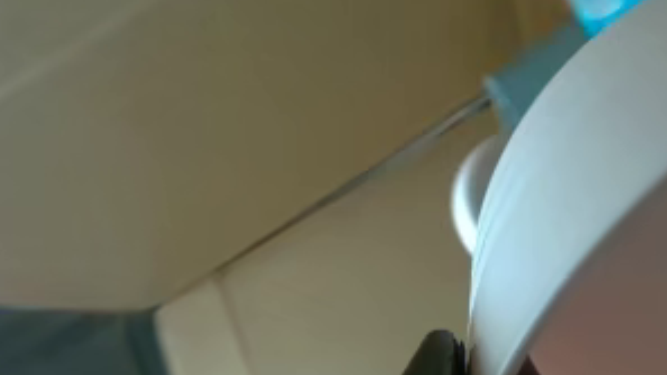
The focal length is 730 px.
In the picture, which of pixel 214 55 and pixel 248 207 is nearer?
pixel 214 55

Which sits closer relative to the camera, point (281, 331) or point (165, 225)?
point (165, 225)

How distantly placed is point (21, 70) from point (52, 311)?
53.1 centimetres

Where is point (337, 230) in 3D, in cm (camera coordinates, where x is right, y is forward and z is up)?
(1.2, 122.1, -6.8)

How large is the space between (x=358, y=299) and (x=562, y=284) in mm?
1147

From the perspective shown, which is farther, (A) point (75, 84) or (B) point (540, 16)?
(B) point (540, 16)

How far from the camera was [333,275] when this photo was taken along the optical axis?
1212 mm

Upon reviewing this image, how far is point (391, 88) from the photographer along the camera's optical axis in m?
1.000

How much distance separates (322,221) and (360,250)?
0.079 metres

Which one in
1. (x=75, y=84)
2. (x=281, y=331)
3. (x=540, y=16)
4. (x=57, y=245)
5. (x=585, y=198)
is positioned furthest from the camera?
(x=281, y=331)

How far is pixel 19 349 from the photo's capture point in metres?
2.770

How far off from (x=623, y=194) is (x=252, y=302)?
1.177 metres

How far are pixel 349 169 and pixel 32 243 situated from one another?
44.3 cm

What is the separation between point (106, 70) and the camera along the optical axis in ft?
2.343

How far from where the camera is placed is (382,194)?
122.4cm

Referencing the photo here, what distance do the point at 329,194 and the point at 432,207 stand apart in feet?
0.561

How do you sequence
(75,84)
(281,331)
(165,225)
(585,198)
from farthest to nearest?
(281,331)
(165,225)
(75,84)
(585,198)

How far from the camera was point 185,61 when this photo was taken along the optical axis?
753 mm

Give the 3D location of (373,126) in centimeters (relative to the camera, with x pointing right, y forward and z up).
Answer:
(6.2, 107.8, 8.9)

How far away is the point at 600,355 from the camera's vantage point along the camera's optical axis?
132 mm

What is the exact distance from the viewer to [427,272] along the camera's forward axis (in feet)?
3.931

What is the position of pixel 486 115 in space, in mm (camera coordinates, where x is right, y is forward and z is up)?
(262, 1226, 122)

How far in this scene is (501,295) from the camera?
8.2cm
